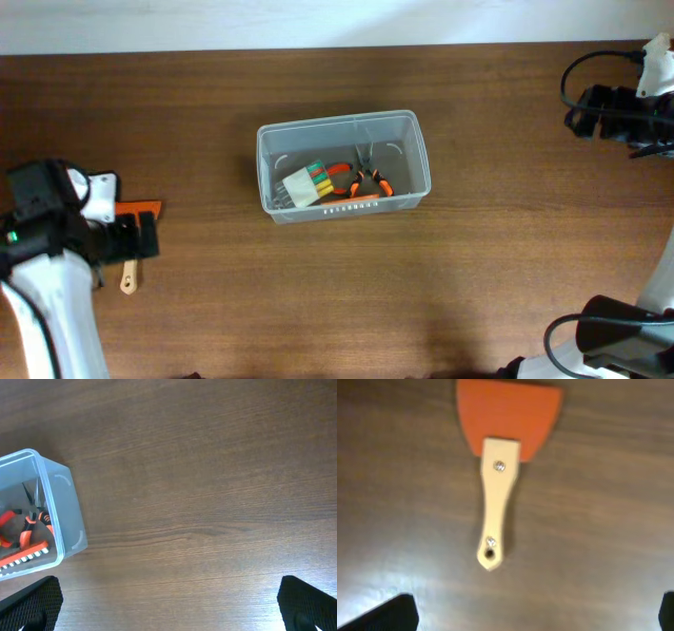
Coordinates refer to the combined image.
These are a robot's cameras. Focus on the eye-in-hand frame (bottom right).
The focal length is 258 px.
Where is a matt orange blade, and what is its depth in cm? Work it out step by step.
Location: (509, 408)
Edge pixels: (459, 414), (552, 426)
Apparent size = √((552 - 459)² + (426 - 414)²) = 94 px
Physical size ≈ 8.9 cm
Distance from the camera = focal length × physical size / apparent size = 258 × 8.9 / 94 = 24.4 cm
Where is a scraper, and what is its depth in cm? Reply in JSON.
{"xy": [498, 483], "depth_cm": 24.8}
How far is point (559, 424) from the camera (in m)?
0.254
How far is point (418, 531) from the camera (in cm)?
27.5
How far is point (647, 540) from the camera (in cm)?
26.6
